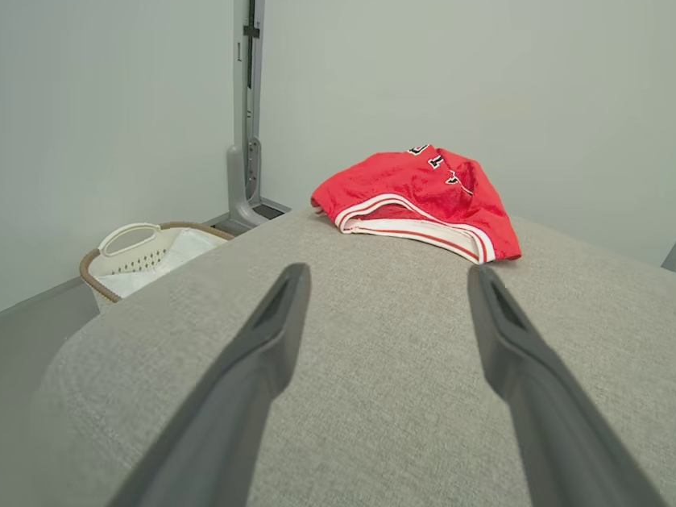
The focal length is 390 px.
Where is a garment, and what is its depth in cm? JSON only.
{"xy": [420, 199], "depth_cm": 45.2}
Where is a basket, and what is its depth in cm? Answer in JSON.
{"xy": [138, 256], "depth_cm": 72.7}
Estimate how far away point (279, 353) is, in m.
0.083
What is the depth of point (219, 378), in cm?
7.1
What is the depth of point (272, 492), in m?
0.204
